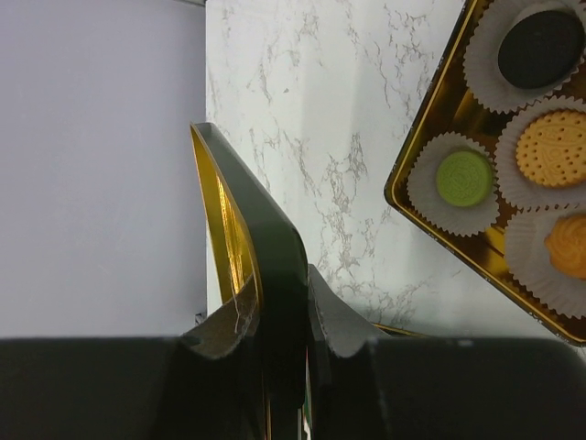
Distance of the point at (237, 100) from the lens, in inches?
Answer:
23.9 in
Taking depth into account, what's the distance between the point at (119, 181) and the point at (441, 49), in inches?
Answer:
25.5 in
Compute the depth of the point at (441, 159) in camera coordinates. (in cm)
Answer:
29.5 cm
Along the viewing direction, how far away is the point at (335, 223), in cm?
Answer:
43.6 cm
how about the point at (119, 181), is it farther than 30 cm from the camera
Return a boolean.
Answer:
true
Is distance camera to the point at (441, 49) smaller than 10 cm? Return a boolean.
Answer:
false
